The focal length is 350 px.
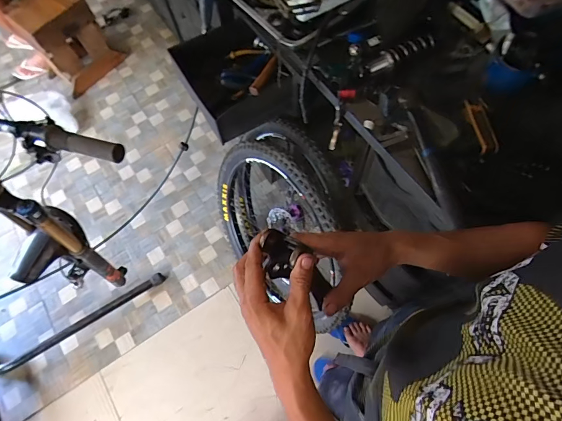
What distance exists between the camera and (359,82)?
0.757m

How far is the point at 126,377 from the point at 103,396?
11.3 cm

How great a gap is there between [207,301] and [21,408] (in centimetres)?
80.1

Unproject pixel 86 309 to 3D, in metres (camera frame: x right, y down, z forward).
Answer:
(-0.809, 0.411, 1.459)

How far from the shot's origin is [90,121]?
6.205 ft

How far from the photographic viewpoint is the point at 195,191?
1673mm

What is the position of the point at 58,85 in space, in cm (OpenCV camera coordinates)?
(-126.1, -71.1, 198.9)

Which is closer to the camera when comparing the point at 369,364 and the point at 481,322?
the point at 481,322

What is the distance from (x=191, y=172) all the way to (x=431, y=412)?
1.591m

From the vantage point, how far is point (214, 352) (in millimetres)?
1400

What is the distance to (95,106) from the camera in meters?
1.883

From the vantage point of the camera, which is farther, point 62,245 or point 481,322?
point 62,245

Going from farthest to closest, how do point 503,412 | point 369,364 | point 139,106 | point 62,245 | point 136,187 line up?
point 139,106 > point 136,187 > point 62,245 > point 369,364 > point 503,412

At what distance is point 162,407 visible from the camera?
51.55 inches

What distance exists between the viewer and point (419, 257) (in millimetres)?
452

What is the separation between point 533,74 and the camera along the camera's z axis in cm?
71.4

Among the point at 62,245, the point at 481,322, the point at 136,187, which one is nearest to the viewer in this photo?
the point at 481,322

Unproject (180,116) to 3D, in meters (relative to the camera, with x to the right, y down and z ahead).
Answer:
(-0.532, -0.495, 1.850)

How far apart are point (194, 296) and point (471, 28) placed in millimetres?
1294

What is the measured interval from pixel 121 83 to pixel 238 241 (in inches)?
48.60

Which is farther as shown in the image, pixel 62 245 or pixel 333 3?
pixel 62 245

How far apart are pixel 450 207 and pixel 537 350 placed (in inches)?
17.75

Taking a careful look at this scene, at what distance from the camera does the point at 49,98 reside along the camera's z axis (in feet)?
6.050
